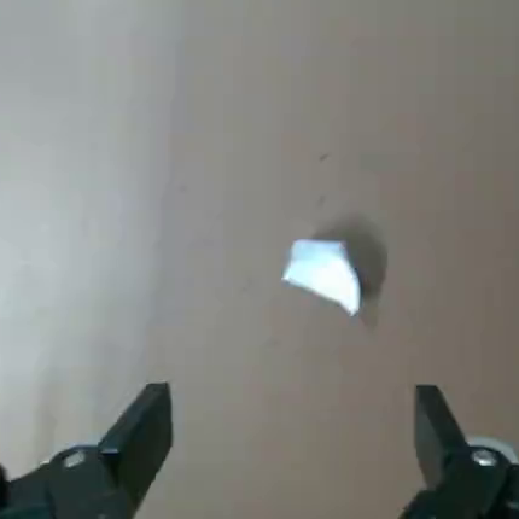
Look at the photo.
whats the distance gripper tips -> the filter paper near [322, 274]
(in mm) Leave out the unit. 236
